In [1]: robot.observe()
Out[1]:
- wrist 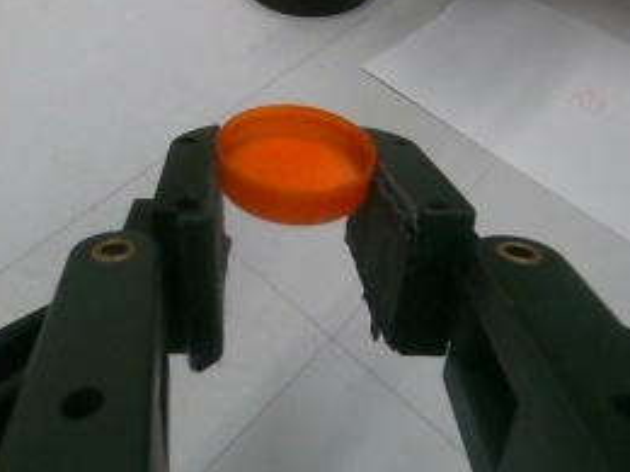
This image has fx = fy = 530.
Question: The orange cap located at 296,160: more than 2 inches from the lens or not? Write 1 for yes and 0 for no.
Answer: 1

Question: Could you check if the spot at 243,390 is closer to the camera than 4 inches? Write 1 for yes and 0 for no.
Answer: 0

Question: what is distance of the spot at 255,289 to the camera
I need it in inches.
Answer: It's about 6.7 inches away.

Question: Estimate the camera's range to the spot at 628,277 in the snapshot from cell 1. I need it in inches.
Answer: About 7.5 inches from the camera.

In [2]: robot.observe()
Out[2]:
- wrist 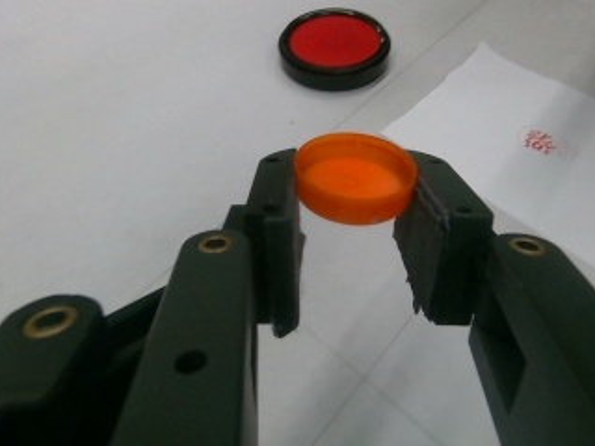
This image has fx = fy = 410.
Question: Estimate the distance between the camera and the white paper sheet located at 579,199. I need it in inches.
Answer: That's 7.3 inches.

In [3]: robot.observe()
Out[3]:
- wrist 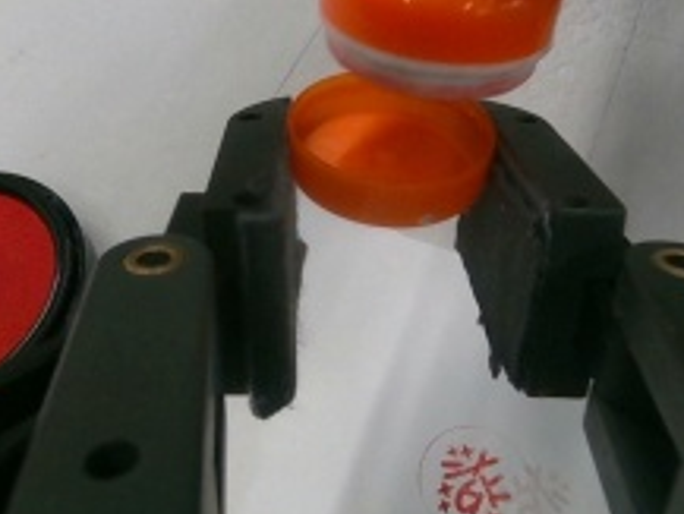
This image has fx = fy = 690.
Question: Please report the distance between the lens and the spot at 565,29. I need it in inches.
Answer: The camera is 8.4 inches from the spot at 565,29.

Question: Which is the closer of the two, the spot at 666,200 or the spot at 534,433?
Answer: The spot at 534,433, it seems.

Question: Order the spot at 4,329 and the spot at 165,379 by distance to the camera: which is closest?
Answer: The spot at 165,379 sits closer.

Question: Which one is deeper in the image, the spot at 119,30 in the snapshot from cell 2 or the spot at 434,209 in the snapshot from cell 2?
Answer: The spot at 119,30 in the snapshot from cell 2 is the more distant one.

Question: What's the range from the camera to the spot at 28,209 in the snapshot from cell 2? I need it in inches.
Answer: Approximately 8.0 inches.

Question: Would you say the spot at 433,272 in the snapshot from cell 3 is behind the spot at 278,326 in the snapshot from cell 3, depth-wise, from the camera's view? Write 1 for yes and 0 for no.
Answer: 1

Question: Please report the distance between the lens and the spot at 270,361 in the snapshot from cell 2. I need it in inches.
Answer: Its depth is about 6.1 inches.

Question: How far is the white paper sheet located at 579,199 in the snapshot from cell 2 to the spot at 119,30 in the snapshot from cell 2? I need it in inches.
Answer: About 12.0 inches, straight-line.

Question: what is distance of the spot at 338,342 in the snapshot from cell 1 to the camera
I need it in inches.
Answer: Estimated at 6.5 inches.

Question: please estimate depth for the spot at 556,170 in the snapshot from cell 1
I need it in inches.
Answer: 8.4 inches from the camera.

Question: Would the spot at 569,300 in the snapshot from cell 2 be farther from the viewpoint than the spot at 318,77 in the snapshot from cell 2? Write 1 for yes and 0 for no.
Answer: 0

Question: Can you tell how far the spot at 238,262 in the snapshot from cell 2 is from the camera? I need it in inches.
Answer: 2.9 inches or so.

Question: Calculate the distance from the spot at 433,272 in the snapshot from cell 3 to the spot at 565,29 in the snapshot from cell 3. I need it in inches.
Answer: I'd say 3.8 inches.

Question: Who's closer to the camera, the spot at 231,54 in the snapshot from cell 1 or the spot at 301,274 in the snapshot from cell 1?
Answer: The spot at 301,274 in the snapshot from cell 1, by the look of it.

